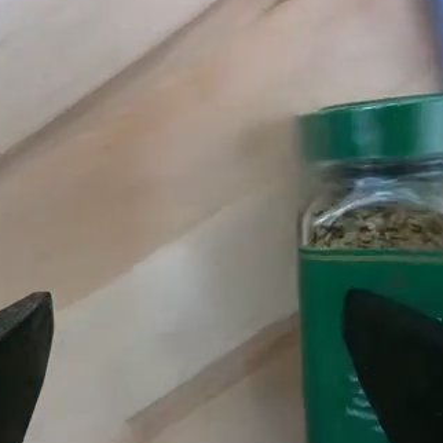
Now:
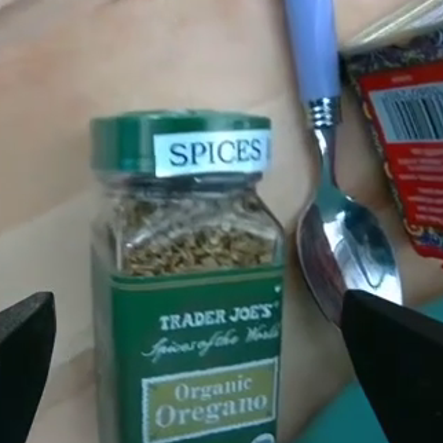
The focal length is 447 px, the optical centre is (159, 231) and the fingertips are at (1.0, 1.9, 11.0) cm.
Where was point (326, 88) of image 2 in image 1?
out of view
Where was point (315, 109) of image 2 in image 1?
out of view
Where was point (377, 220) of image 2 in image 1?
out of view
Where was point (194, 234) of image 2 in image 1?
[393, 214]
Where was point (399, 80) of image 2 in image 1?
out of view
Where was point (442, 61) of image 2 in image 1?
out of view
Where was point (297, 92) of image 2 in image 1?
out of view
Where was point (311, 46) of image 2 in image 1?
out of view
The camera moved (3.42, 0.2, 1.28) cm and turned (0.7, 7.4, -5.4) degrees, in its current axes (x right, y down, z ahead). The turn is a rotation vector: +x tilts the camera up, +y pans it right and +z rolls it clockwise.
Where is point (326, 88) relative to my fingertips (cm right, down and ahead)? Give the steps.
Same point in image 1: out of view, so can't triangulate
Depth by eye: about 13.4 cm
Right of the camera = (x - centre x) * depth / focal length = (326 - 159) * 13.4 / 447 = 5.0 cm
Down from the camera = (y - centre y) * depth / focal length = (88 - 231) * 13.4 / 447 = -4.3 cm
From the fingertips = (right, down, depth) - fingertips = (5.0, -4.3, 13.4) - (1.0, 1.9, 11.0) = (4.0, -6.2, 2.4) cm
Between the fingers? no
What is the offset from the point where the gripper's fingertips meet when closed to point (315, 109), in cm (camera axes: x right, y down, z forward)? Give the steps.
Same point in image 1: out of view, so can't triangulate
Depth by eye: about 13.6 cm
Right of the camera = (x - centre x) * depth / focal length = (315 - 159) * 13.6 / 447 = 4.7 cm
Down from the camera = (y - centre y) * depth / focal length = (109 - 231) * 13.6 / 447 = -3.7 cm
From the fingertips = (right, down, depth) - fingertips = (4.7, -3.7, 13.6) - (1.0, 1.9, 11.0) = (3.7, -5.6, 2.6) cm
Between the fingers? no
